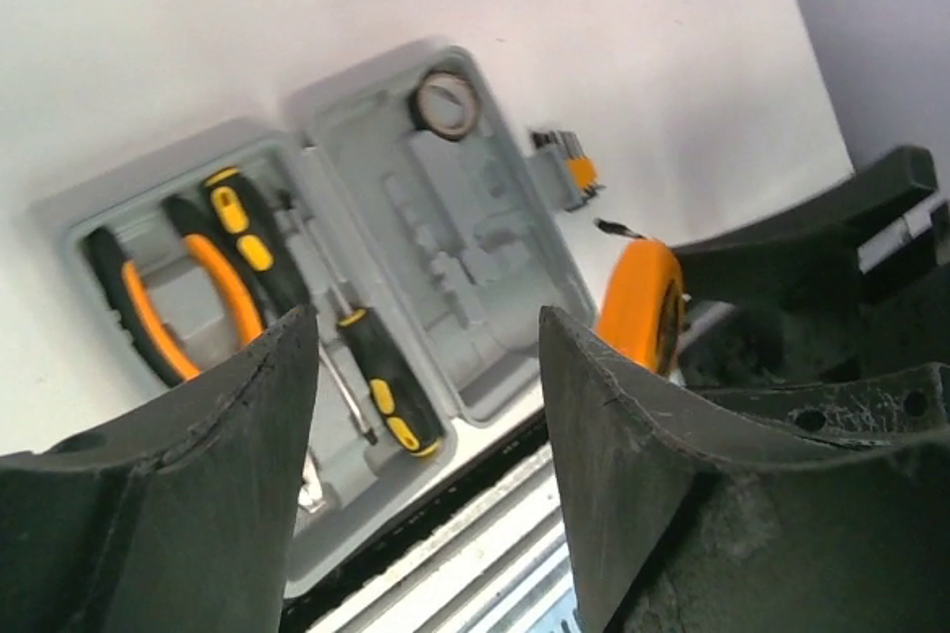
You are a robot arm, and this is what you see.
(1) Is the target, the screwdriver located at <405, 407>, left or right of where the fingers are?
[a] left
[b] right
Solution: [a]
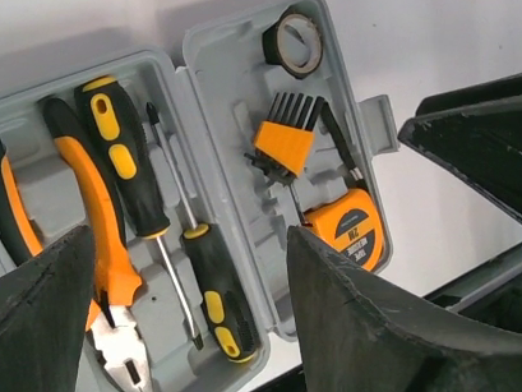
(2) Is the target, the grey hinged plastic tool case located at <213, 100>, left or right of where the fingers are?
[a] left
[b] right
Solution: [b]
